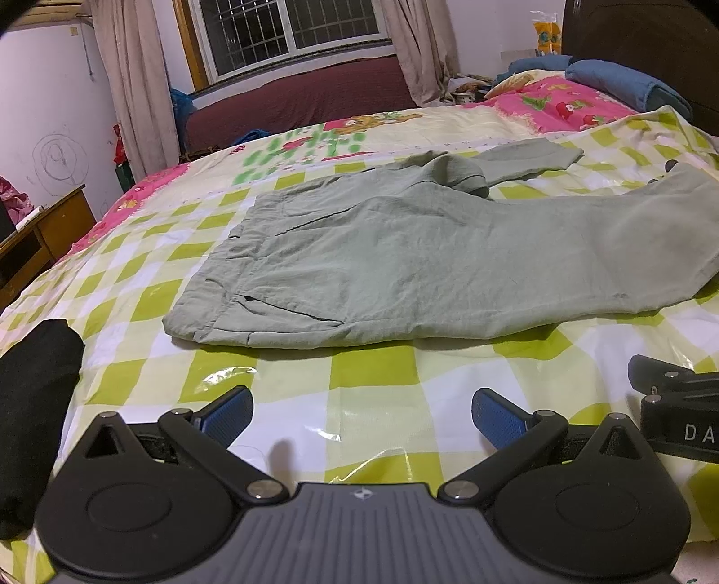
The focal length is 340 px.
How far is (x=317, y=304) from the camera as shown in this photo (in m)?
0.252

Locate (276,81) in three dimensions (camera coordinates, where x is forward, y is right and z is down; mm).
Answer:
(1789, -569, -1524)

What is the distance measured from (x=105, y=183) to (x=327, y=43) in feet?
6.068

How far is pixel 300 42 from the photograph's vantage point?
1774 millimetres

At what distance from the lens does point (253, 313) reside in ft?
0.835

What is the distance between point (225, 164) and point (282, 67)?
4.949 feet

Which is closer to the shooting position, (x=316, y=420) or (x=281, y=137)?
(x=316, y=420)

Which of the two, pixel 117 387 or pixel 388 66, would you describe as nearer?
pixel 117 387

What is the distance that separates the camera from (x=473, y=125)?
70.4cm

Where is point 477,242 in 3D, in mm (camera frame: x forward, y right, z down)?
(281, 102, -61)

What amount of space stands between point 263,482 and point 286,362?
0.532 feet

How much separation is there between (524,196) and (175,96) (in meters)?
2.480

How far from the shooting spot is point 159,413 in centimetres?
20.1

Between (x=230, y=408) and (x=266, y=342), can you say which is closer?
(x=230, y=408)

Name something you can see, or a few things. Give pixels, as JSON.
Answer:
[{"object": "bedsheet", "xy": [404, 152]}]

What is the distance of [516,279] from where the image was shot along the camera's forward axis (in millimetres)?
237

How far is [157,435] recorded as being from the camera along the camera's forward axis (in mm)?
81

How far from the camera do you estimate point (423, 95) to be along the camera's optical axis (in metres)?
1.754
